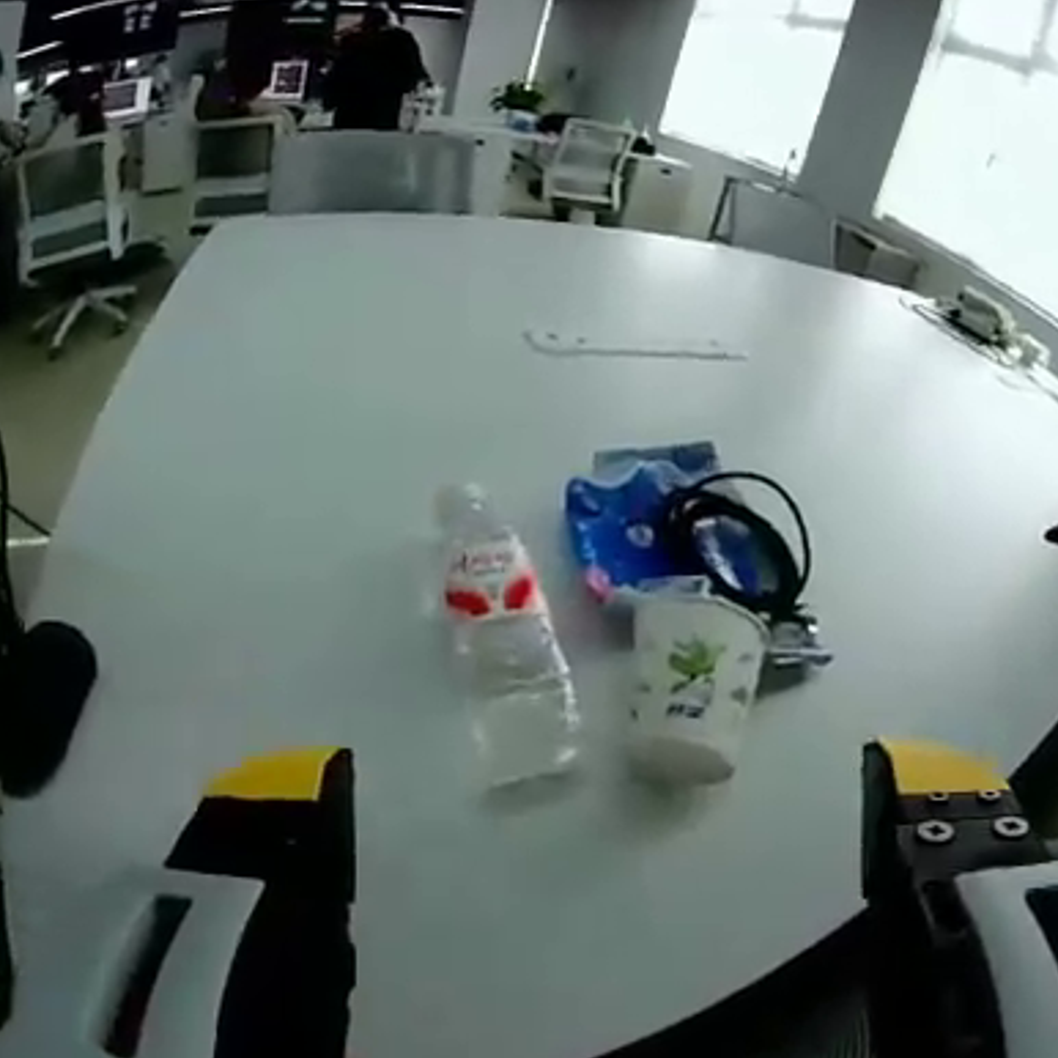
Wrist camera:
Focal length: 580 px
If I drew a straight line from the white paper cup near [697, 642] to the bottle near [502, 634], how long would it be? about 93 millimeters
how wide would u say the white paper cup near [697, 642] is about 57 millimeters
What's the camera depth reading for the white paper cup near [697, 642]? about 270 millimeters
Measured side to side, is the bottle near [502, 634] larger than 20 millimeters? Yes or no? yes
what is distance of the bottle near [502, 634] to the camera about 263 millimeters
